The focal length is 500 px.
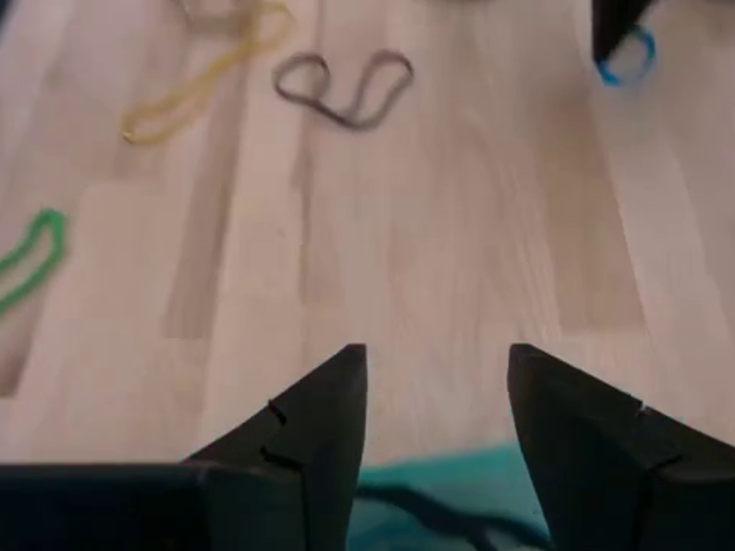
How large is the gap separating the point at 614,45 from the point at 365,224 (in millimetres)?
201

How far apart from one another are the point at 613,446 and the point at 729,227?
29.6 centimetres

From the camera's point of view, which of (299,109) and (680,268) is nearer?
(680,268)

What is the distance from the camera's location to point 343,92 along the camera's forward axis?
33.8 cm

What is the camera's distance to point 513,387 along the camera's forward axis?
102 mm

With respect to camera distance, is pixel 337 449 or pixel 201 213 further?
pixel 201 213

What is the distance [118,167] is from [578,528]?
1.055 ft

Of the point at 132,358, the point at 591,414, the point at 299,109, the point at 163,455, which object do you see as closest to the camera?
the point at 591,414

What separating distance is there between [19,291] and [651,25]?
458 mm

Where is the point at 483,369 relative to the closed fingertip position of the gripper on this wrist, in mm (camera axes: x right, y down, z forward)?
(45, 30, 147)

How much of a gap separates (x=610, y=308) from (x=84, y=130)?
340 millimetres

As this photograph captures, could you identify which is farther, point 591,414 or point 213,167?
point 213,167

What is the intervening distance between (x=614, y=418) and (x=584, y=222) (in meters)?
0.247

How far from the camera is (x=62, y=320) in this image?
271 millimetres

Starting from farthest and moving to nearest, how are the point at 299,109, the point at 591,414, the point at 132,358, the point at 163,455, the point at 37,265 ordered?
the point at 299,109, the point at 37,265, the point at 132,358, the point at 163,455, the point at 591,414

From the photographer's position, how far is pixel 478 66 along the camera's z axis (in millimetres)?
347

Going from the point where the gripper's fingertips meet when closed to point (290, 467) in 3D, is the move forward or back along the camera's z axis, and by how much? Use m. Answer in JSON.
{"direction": "back", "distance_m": 0.051}

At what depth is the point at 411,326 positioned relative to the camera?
0.266 metres

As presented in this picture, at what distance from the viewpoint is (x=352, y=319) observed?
0.881 ft

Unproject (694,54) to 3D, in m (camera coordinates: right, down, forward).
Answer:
(0.238, -0.161, 0.349)

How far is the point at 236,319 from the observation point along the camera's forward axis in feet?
0.884

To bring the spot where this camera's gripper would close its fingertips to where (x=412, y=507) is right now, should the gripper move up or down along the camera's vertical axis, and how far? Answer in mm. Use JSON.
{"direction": "down", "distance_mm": 88}

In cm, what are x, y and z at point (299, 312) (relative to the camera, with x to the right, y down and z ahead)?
(-3.6, 2.0, 27.1)

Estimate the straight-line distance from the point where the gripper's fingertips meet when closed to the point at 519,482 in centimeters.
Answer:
15.7

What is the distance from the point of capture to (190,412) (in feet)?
0.817

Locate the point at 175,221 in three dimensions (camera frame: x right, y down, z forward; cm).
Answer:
(-11.2, -3.2, 29.7)

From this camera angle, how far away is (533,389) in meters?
0.090
